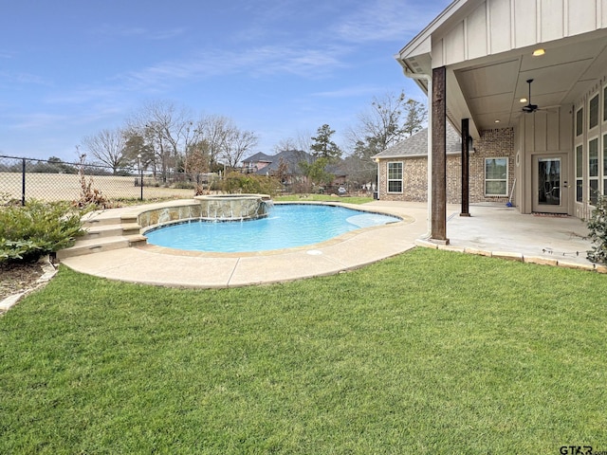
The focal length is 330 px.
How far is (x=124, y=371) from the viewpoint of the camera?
217 centimetres

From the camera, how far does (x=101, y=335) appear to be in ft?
8.57

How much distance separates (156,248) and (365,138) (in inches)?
1246

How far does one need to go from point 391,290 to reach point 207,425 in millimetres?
2448

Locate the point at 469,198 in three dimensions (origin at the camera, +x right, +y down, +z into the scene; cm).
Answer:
(800, -139, 1587)

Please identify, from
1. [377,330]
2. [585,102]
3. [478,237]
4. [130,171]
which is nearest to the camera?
[377,330]

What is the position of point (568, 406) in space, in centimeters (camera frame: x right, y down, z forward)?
(150, 101, 187)

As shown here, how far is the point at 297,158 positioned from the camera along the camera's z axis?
40.1m

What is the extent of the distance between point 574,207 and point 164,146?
112ft

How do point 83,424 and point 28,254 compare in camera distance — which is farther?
point 28,254

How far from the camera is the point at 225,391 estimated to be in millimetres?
1981

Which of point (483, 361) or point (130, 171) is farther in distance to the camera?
point (130, 171)

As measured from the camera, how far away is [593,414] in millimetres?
1797

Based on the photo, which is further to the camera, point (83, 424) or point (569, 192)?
point (569, 192)

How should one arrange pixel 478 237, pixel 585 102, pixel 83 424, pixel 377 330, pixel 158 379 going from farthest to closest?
pixel 585 102
pixel 478 237
pixel 377 330
pixel 158 379
pixel 83 424

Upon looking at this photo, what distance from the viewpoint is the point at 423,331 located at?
275 centimetres

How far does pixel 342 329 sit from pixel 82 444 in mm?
1846

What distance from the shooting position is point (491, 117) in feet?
38.1

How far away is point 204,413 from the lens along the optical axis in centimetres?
180

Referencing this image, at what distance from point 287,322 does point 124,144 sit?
3987 cm

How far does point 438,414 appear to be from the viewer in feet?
5.94

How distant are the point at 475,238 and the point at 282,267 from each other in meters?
4.08

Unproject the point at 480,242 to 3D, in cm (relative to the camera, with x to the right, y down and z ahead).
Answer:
(315, 26, 589)
